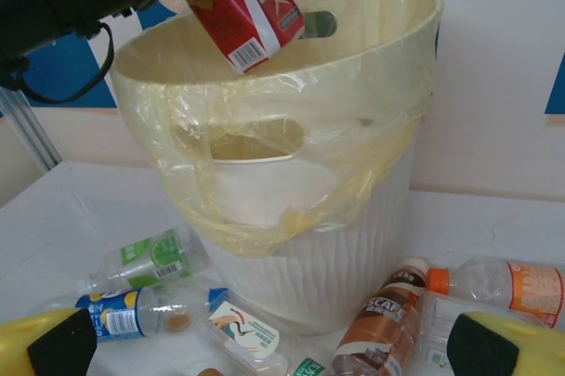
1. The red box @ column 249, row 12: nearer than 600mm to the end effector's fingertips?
Yes.
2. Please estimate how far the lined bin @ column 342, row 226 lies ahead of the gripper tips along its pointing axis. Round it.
~14cm.
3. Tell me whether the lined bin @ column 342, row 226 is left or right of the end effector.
Right.
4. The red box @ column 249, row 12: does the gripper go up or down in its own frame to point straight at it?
Up.
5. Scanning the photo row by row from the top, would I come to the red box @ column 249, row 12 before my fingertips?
Yes.
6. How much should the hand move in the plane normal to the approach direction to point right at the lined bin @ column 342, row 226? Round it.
5cm to the right, then 5cm down.
